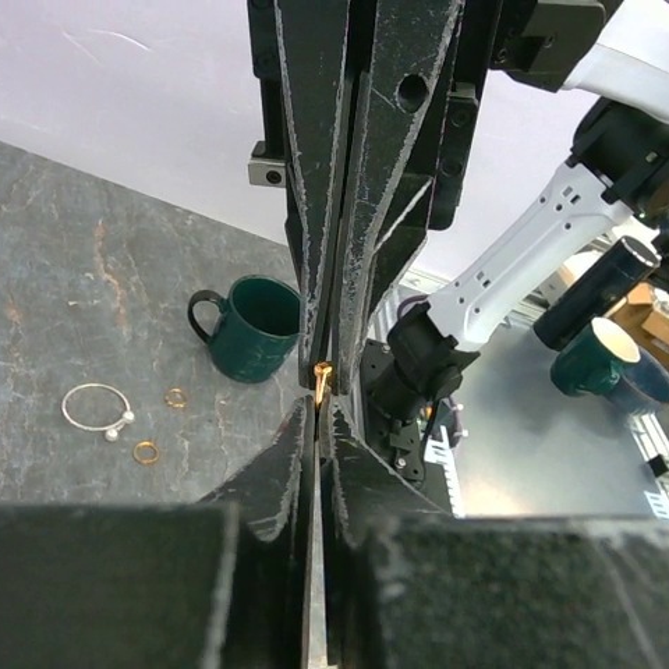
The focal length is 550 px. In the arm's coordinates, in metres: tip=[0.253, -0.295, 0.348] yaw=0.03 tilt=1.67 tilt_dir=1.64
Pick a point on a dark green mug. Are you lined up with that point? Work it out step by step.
Dark green mug: pixel (251, 340)
Spot straight below the gripper: (316, 404)
Error right in the image: about 0.037 m, after correcting for the viewing angle (in raw pixels, the point is left of the landing spot)
Error up in the image: about 0.291 m
Image right, in the arm's axes = (cos(yaw), sin(yaw)) = (cos(0.03), sin(0.03)) = (1.000, 0.030)
Image up, in the arm's axes = (-sin(yaw), cos(yaw)) = (-0.030, 1.000)
Move = error right * image right + error up * image up = 0.037 * (1.000, 0.030) + 0.291 * (-0.030, 1.000) = (0.028, 0.292) m
Target = tip + move = (0.253, -0.295) + (0.028, 0.292) = (0.281, -0.003) m
Distance to move = sqrt(0.028^2 + 0.292^2) = 0.293 m
Lined up (within 0.02 m)? 0.293 >= 0.02, so no
